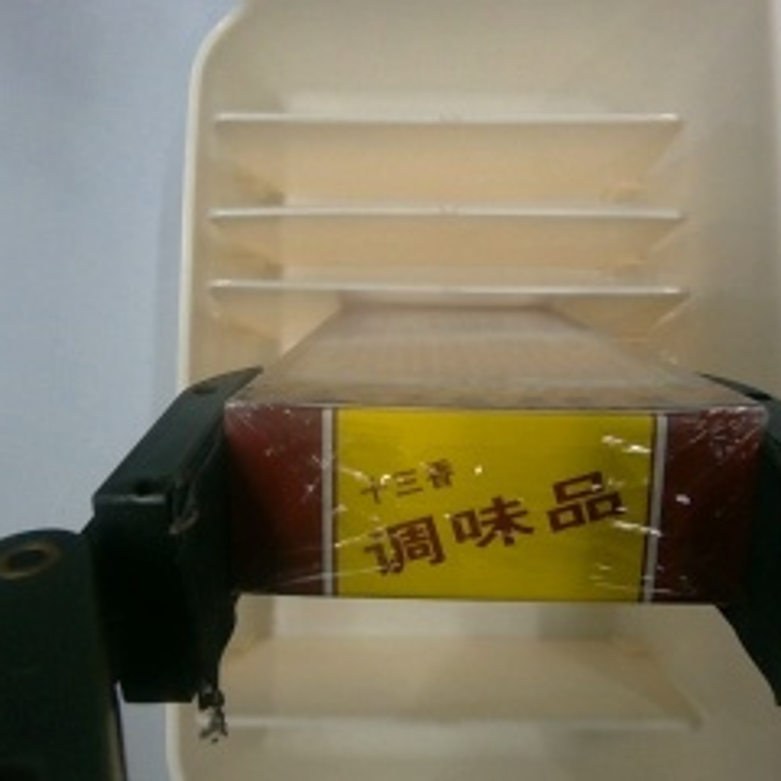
From end to end, how long is the yellow label? Use a full sentence.
=> The span of the yellow label along its longest direction is 3.6 centimeters.
